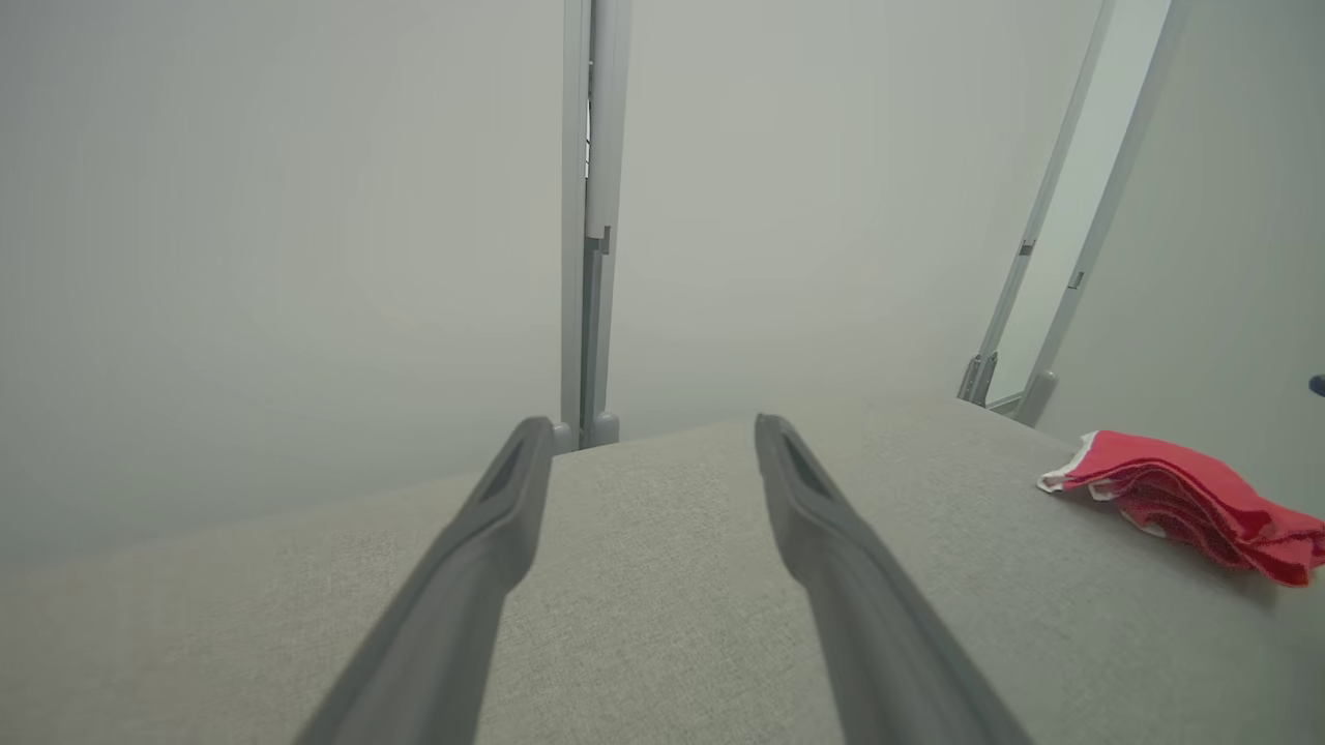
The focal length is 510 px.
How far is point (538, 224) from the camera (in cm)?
58.0
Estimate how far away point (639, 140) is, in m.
0.600
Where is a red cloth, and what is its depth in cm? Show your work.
Position in the image: (1175, 489)
Edges: (1174, 539), (1208, 458)
Apparent size = √((1208 − 1174)² + (539 − 458)²) = 88 px
True size ≈ 6.3 cm
Depth = focal length × true size / apparent size = 510 × 6.3 / 88 = 36.5 cm
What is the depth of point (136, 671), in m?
0.211
